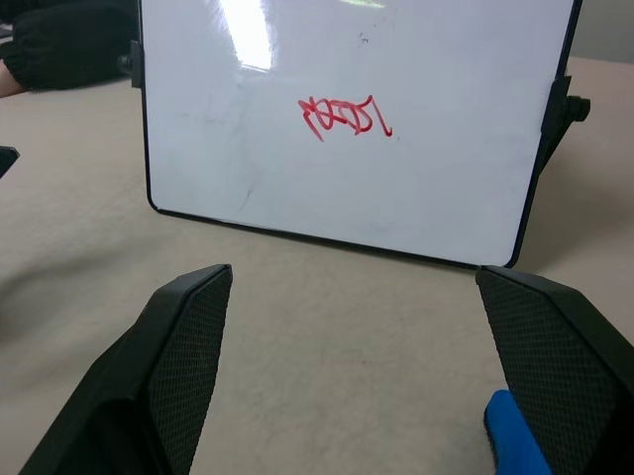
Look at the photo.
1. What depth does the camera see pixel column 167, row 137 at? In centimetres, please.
31 cm.
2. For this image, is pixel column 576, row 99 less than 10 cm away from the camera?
No.
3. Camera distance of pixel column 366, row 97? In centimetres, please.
26 cm.
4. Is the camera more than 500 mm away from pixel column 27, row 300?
No.
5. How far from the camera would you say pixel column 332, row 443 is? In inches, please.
7 in.
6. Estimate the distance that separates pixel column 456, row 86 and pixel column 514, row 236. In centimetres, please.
10 cm.
